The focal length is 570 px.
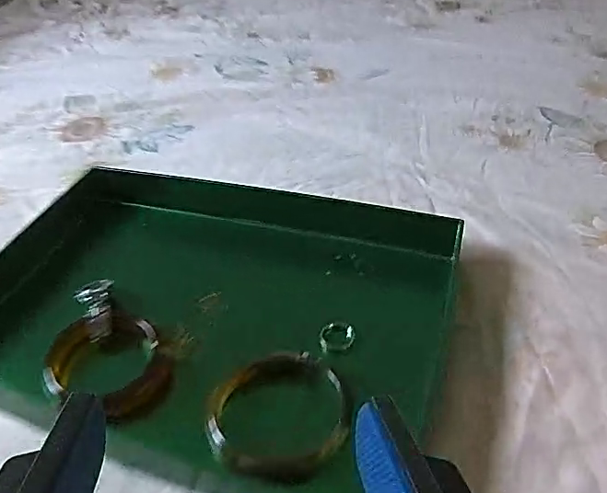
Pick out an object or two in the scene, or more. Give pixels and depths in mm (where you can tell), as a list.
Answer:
- small silver ring (338, 338)
- watch (96, 301): 342 mm

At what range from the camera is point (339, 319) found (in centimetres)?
34.9

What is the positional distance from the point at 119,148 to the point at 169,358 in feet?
0.983

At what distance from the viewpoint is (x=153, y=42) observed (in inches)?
34.06

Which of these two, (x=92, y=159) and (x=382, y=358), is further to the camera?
(x=92, y=159)

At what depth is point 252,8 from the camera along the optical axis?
3.293 ft

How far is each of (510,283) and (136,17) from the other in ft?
3.133

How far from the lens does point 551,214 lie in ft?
1.385

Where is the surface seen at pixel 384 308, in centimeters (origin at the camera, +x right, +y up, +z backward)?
(5.1, -3.9, -35.6)

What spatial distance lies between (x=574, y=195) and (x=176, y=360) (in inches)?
13.64

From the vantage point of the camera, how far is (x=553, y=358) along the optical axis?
1.009 ft

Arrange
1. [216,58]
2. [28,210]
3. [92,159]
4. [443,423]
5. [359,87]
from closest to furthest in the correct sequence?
[443,423], [28,210], [92,159], [359,87], [216,58]

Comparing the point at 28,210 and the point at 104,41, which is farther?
the point at 104,41

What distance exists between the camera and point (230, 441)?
0.905 ft

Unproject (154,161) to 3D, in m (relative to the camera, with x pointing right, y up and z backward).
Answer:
(-0.140, 0.081, -0.521)

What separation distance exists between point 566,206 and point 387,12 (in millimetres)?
631

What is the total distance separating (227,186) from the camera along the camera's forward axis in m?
0.419

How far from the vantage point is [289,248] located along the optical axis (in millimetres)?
405
